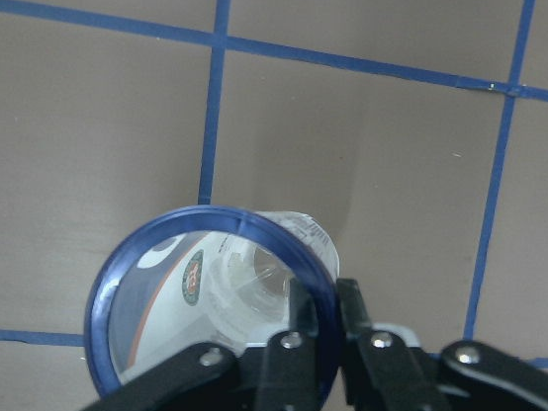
The scene depth at the point at (197, 297) is 19.0 cm.
In camera coordinates, the point at (341, 86) has a depth of 35.4 cm.
The scene depth at the point at (141, 102) is 33.9 cm.
The point at (306, 276) lies at roughly 14.2 cm from the camera.
